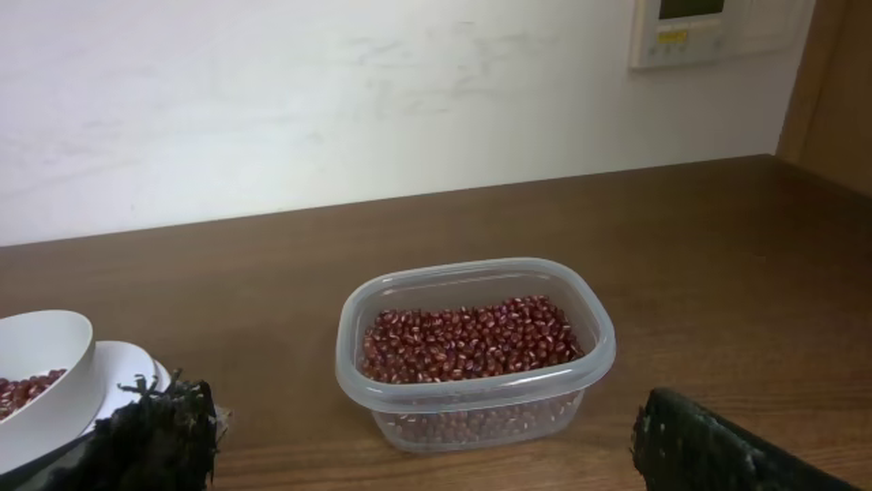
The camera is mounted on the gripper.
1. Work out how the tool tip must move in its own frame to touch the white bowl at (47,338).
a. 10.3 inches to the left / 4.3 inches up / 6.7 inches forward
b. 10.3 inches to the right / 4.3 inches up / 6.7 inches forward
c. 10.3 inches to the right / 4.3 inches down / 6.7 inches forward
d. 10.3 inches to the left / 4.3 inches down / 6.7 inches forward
d
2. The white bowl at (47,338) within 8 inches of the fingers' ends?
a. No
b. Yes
a
